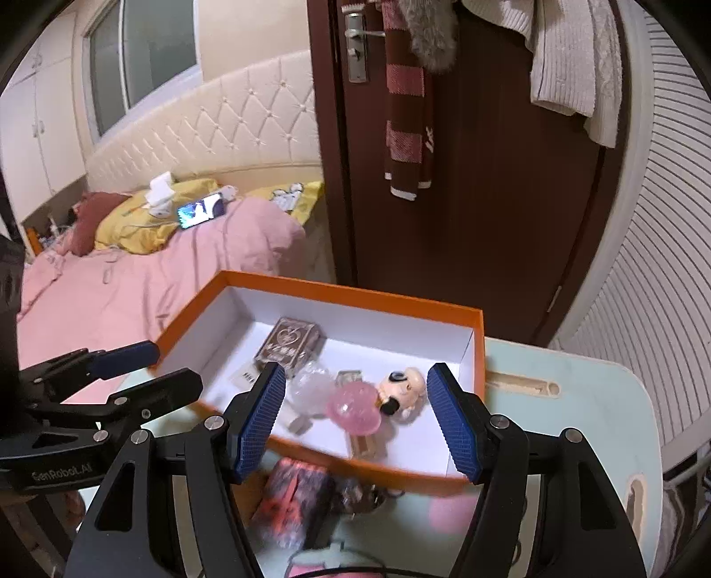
Where in the image can you see a dark door? Don't guess: give None if it isn't shown. <467, 178>
Depth reading at the pink ball in centimetres? Reply in plain English. Don't guess: give None if it isn't shown. The camera sees the pink ball at a depth of 16.7 centimetres.
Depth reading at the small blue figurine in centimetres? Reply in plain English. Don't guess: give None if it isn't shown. None
Give me the depth of the surface at <336, 527>. I need it in centimetres. Reply in plain English. The distance from the camera to the surface at <336, 527> is 13.1 centimetres.
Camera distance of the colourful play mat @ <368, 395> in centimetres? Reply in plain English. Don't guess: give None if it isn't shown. None
